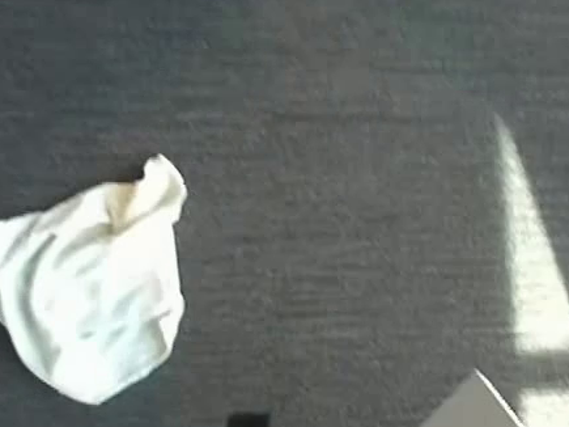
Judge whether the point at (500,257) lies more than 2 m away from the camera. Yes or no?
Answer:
No
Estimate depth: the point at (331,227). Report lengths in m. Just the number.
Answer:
1.29
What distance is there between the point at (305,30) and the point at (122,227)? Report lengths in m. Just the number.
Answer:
0.34
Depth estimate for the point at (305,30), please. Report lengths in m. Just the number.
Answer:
1.22
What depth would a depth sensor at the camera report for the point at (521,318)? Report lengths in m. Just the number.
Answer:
1.35
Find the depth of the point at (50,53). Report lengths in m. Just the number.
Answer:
1.20
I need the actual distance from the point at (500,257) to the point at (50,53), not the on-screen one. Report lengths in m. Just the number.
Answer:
0.64
